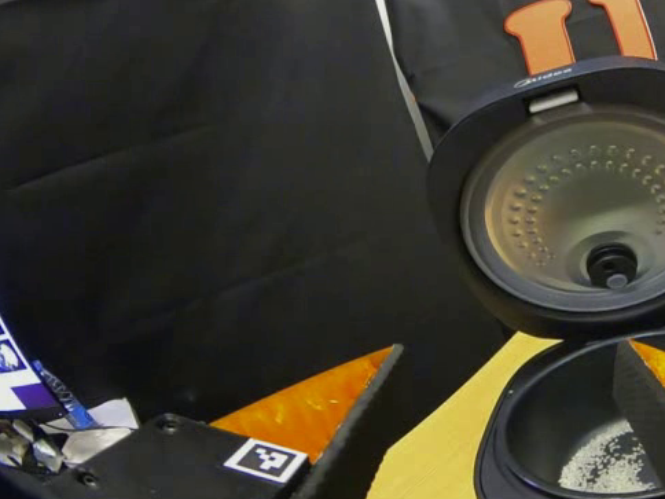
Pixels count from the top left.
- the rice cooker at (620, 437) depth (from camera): 28.8 cm
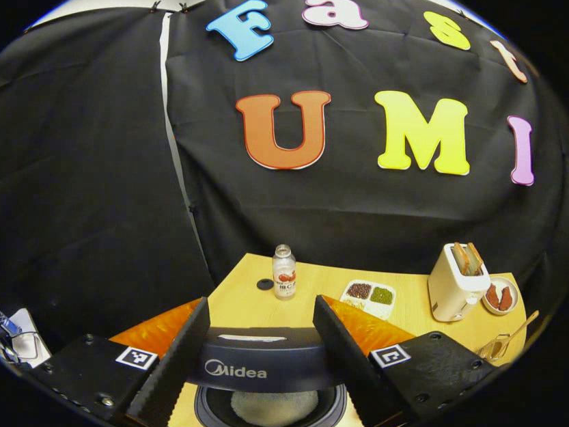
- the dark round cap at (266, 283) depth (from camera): 61.6 cm
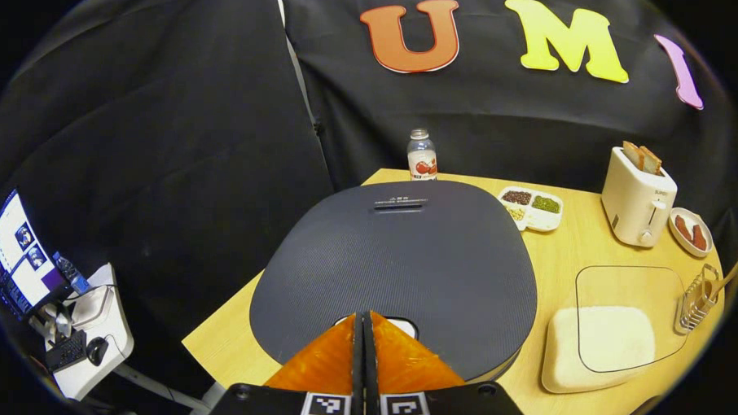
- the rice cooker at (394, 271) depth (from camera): 17.1 cm
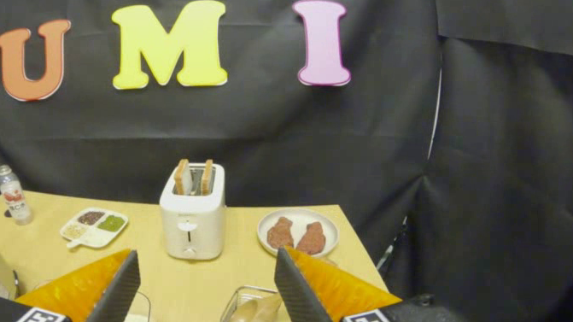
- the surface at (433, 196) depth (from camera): 92.2 cm
